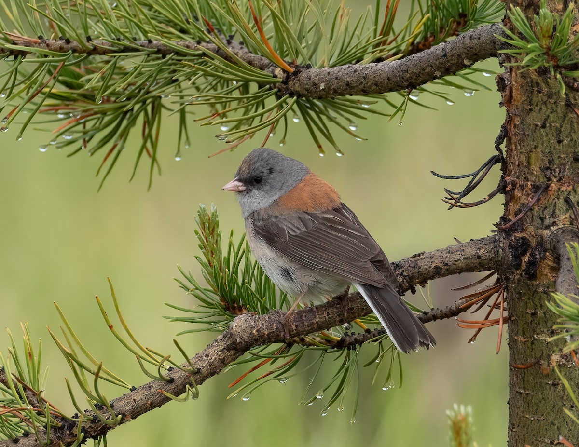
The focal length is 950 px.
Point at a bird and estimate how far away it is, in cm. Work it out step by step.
Position in the image: (318, 243)
Endpoints: (240, 165), (427, 347)
Size in pixels = √((427 − 240)² + (347 − 165)²) = 261 px
Real size ≈ 14.5 cm
Depth = focal length × real size ÷ size in pixels = 950 × 14.5 ÷ 261 = 52.8 cm
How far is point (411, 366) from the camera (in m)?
0.61
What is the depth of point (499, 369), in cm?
60.3
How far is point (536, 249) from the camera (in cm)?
37.5
